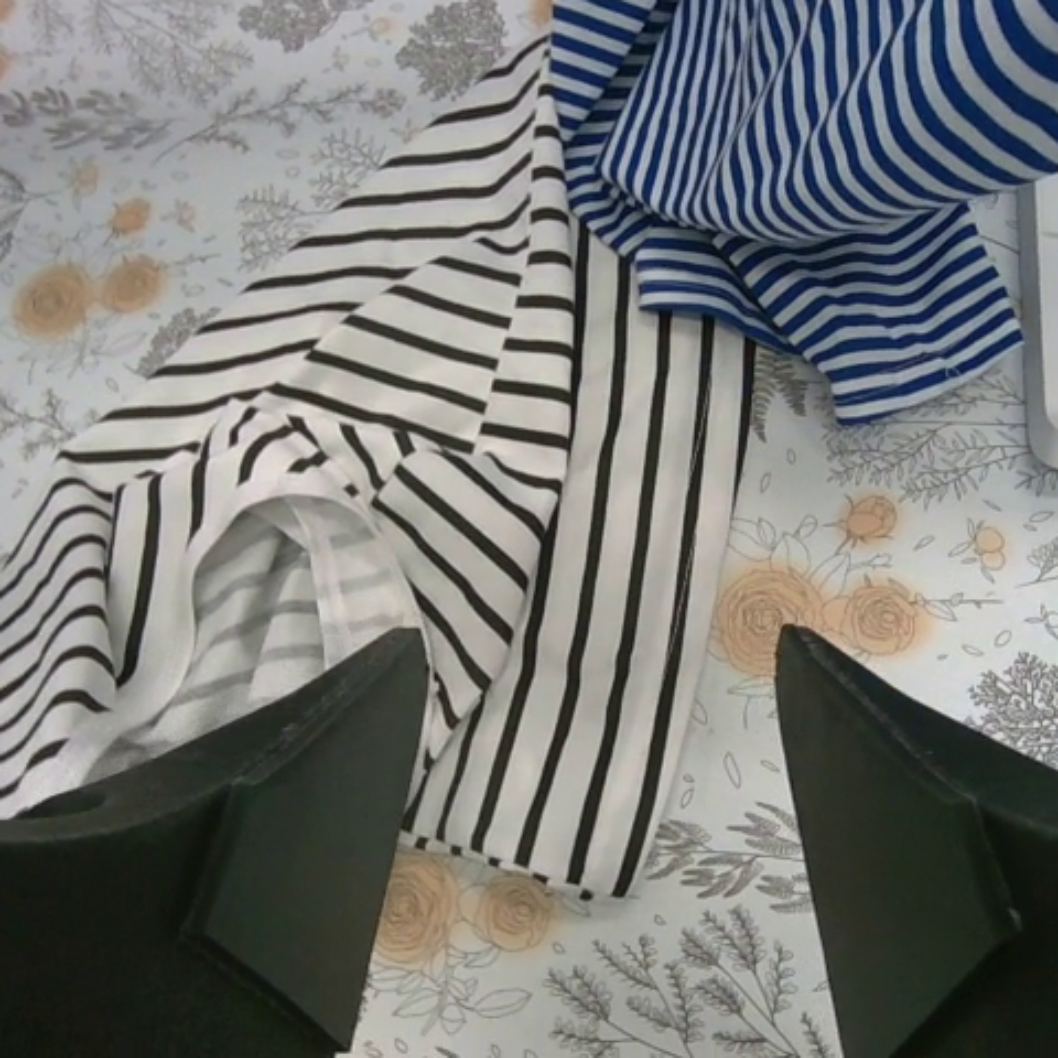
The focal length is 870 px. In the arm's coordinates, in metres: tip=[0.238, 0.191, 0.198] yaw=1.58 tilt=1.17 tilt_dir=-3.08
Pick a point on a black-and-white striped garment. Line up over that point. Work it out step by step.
Black-and-white striped garment: at (437, 428)
Going straight down, the gripper lands at: (672, 730)
Error right in the image: about -0.093 m
Error up in the image: about 0.123 m
Image right, in the arm's axes = (cos(yaw), sin(yaw)) = (cos(1.58), sin(1.58)) = (-0.009, 1.000)
Image up, in the arm's axes = (-sin(yaw), cos(yaw)) = (-1.000, -0.009)
Move = error right * image right + error up * image up = -0.093 * (-0.009, 1.000) + 0.123 * (-1.000, -0.009) = (-0.122, -0.094) m
Goal = tip + move = (0.238, 0.191) + (-0.122, -0.094) = (0.116, 0.097) m
Length of the move = sqrt((-0.122)^2 + (-0.094)^2) = 0.154 m
Lined up before the move (within 0.02 m)? 0.154 >= 0.02, so no
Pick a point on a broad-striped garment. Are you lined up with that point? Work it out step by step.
Broad-striped garment: at (785, 159)
Going straight down, the gripper lands at: (672, 730)
Error right in the image: about 0.045 m
Error up in the image: about 0.159 m
Image right, in the arm's axes = (cos(yaw), sin(yaw)) = (cos(1.58), sin(1.58)) = (-0.009, 1.000)
Image up, in the arm's axes = (-sin(yaw), cos(yaw)) = (-1.000, -0.009)
Move = error right * image right + error up * image up = 0.045 * (-0.009, 1.000) + 0.159 * (-1.000, -0.009) = (-0.159, 0.044) m
Goal = tip + move = (0.238, 0.191) + (-0.159, 0.044) = (0.079, 0.235) m
Length of the move = sqrt((-0.159)^2 + 0.044^2) = 0.165 m
Lined up (within 0.02 m)? 0.165 >= 0.02, so no
